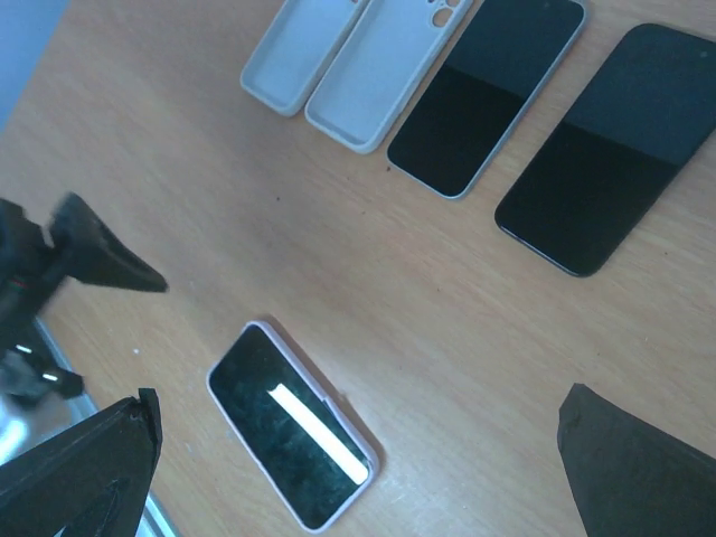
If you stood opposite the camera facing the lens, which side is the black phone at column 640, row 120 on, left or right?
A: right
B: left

B: left

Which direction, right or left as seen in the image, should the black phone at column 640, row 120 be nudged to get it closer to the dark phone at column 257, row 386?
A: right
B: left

B: left

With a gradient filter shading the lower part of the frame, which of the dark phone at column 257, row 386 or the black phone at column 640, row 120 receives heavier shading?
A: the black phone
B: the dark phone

B: the dark phone

